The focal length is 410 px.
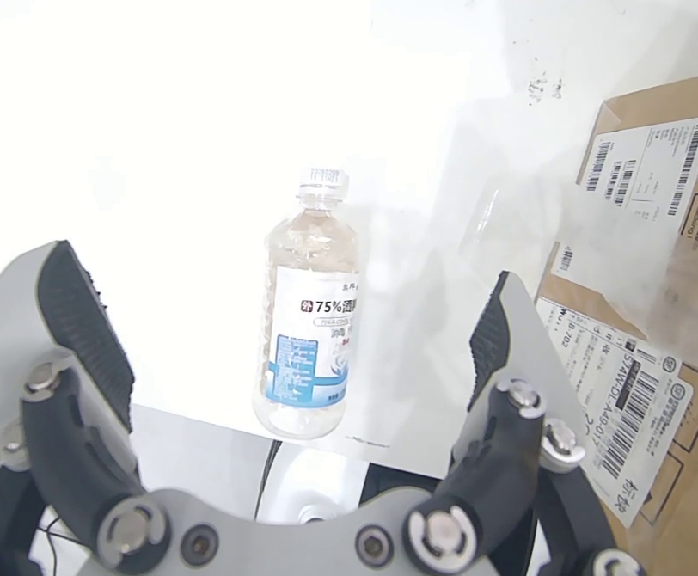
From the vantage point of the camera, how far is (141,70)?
26.9 centimetres

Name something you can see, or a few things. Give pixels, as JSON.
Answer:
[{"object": "clear plastic pouch", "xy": [615, 254]}]

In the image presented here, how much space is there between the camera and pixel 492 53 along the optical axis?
287 millimetres

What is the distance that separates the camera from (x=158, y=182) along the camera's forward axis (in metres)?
0.290

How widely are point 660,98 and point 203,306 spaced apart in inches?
12.90

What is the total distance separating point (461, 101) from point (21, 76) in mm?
328

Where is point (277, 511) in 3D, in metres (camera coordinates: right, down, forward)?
(-0.122, 0.379, 0.705)

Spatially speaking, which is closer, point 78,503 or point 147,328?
point 78,503

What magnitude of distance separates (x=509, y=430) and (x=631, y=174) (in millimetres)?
231

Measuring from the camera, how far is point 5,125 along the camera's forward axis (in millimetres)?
269

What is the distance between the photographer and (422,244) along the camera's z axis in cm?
31.8

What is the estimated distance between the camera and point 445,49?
28.4cm

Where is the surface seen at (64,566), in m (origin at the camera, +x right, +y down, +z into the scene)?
(-0.834, 0.832, 1.115)

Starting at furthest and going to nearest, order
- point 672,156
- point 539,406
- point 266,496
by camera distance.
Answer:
point 266,496
point 672,156
point 539,406

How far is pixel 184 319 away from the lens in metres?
0.318

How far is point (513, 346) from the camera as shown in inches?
4.22

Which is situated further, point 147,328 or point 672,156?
point 147,328

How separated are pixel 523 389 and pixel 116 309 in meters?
0.311
